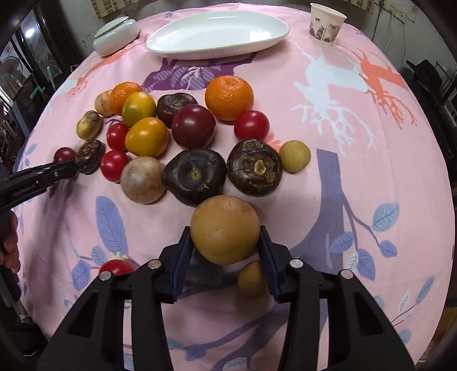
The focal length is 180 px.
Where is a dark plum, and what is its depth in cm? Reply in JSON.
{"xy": [193, 125], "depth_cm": 13.0}
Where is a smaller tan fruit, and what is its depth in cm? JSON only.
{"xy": [252, 278], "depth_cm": 9.9}
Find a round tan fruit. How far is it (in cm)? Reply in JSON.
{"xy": [225, 227], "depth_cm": 9.7}
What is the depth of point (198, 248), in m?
0.105
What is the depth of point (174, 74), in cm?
20.3
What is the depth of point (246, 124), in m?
0.136
